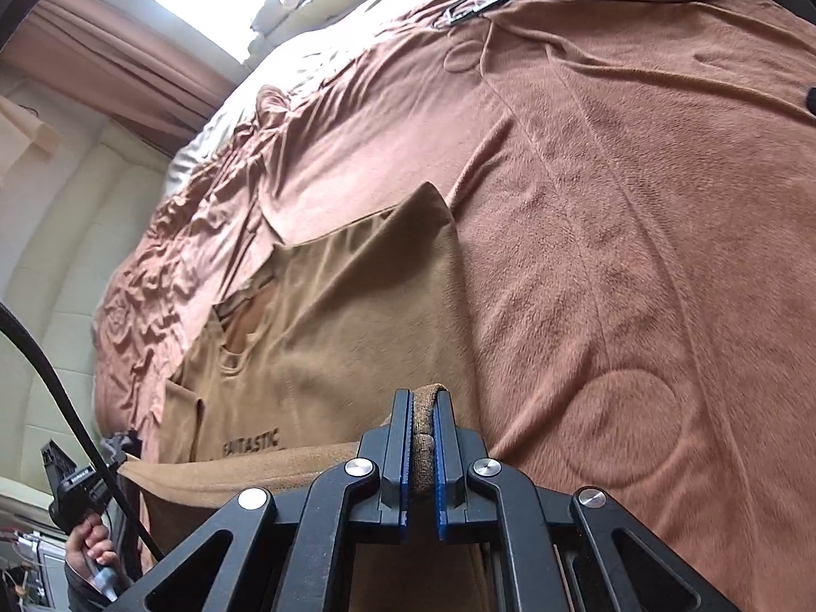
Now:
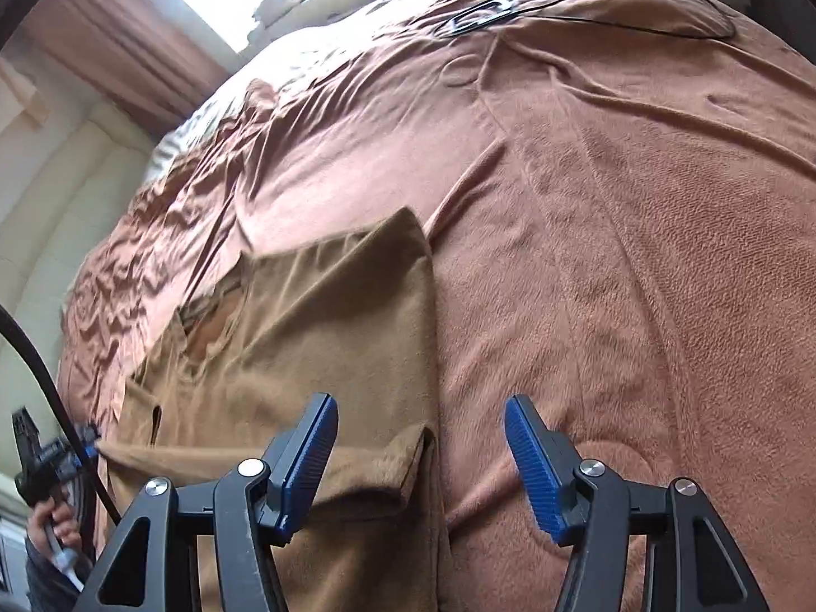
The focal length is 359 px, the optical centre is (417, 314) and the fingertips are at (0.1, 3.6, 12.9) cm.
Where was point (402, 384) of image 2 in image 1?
[439, 336]
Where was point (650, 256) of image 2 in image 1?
[651, 202]
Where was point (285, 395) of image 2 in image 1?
[328, 366]
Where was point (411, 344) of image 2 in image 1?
[444, 300]
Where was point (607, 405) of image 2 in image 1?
[626, 336]
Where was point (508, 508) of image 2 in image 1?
[544, 441]
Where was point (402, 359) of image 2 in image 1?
[437, 314]
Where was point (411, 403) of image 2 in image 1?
[448, 352]
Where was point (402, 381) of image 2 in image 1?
[439, 333]
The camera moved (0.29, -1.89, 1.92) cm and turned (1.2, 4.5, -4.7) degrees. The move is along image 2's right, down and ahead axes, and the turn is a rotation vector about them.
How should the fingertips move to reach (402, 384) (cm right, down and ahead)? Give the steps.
In image 1: (439, 336)
Lens distortion: small
Corrected for the turn = (439, 336) rotated by (-1.2, -4.5, 4.7) degrees = (409, 344)
Disparity in y = 344 - 384 = -40 px
Pixels from centre = 344 - 314 = 30 px
Depth = (focal length · move down - pixels from centre · move ahead) / disparity = (359 · (-1.89) - 30 · 1.92) / (-40) = (-678.51 - 57.6) / (-40) = -736.11 / (-40) = 18.4 cm
Right of the camera = (x - centre x) · depth / focal length = (402 - 417) · 18.4 / 359 = -0.8 cm
Down from the camera = (y - centre y) · depth / focal length = (384 - 314) · 18.4 / 359 = 3.6 cm
Offset = (right, down, depth) - fingertips = (-0.8, 3.6, 18.4) - (0.1, 3.6, 12.9) = (-0.9, 0.0, 5.5) cm
Between the fingers? no
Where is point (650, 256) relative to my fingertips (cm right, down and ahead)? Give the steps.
In image 1: (651, 202)
Lens distortion: too large to triangulate
Depth by eye ≈ 15.5 cm
Right of the camera ≈ 12.0 cm
Down from the camera ≈ -3.0 cm
Offset = (right, down, depth) - fingertips = (12.0, -3.0, 15.5) - (0.1, 3.6, 12.9) = (11.9, -6.6, 2.6) cm
Between the fingers? no
